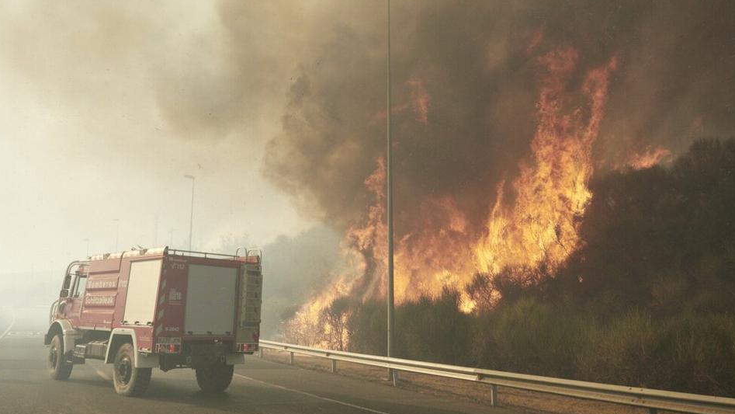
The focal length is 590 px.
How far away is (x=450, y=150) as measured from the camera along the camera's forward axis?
29.7m

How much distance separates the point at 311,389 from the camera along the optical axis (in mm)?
13259

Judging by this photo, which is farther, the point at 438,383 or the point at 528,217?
the point at 528,217

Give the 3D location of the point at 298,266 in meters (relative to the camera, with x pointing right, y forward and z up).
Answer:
(-8.00, 68.06, -6.89)

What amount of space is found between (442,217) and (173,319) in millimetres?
19233

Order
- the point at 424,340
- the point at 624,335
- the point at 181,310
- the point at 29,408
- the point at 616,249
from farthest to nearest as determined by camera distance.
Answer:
1. the point at 616,249
2. the point at 424,340
3. the point at 624,335
4. the point at 181,310
5. the point at 29,408

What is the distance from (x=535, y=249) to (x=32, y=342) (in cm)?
2263

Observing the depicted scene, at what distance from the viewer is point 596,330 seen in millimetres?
15205

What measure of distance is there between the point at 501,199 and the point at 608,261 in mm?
4938

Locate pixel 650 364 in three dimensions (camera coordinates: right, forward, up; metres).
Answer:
(6.01, 13.03, -3.35)

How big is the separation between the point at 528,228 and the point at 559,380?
1436cm

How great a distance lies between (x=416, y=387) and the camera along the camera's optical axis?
14.8m

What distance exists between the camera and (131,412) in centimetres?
935

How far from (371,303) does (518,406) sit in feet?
44.7

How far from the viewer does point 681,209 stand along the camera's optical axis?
23904 millimetres

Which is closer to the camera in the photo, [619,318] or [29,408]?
[29,408]

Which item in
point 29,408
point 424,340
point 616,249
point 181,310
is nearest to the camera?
point 29,408

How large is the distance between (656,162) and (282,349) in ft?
59.7

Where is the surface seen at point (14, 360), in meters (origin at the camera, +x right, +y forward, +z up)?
(-10.94, 17.85, -4.74)

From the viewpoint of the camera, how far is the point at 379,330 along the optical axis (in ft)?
73.1

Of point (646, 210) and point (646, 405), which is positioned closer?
point (646, 405)

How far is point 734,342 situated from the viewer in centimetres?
1237

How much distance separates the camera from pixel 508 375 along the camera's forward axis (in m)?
11.5
